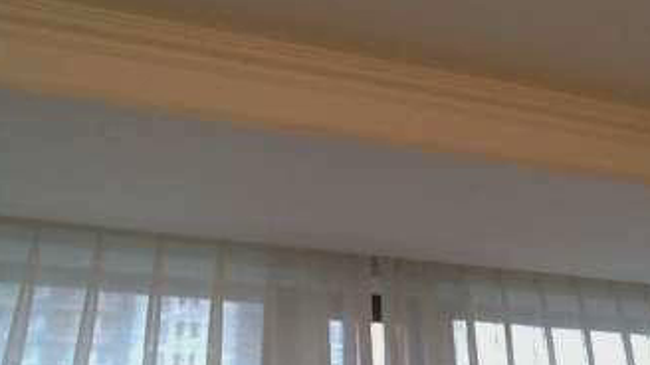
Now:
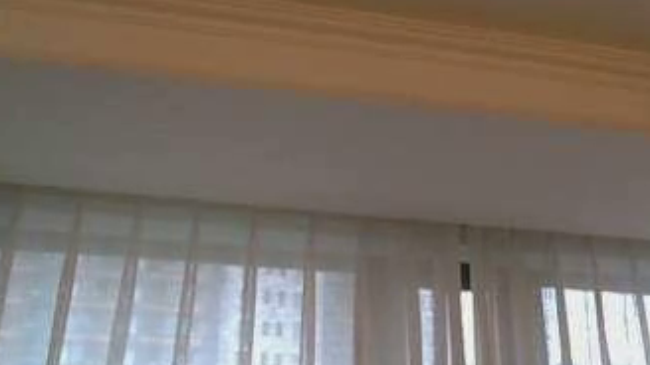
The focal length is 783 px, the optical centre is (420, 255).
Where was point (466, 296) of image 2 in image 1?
[377, 327]
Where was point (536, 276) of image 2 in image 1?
[447, 309]
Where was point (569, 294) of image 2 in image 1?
[480, 326]
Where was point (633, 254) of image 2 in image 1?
[542, 288]
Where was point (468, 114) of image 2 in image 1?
[379, 145]
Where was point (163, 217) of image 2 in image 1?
[63, 243]
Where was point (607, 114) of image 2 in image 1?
[516, 149]
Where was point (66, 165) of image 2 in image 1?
out of view
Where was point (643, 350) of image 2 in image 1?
out of view
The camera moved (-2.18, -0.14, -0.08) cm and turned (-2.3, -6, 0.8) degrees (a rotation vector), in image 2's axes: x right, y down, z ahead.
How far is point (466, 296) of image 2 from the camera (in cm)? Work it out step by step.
Match in image 1: (377, 327)
Lens distortion: small
Without the rotation = (377, 327) rotated by (2.3, 6, -0.8) degrees = (460, 295)
Parallax in x = 460 − 466 = -6 px, too small to triangulate
Depth ≈ 273.8 cm
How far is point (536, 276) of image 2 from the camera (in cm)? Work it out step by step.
Match in image 1: (447, 309)
Lens distortion: small
Without the rotation = (447, 309) rotated by (2.3, 6, -0.8) degrees = (530, 277)
Parallax in x = 530 − 536 = -6 px, too small to triangulate
Depth ≈ 282.6 cm
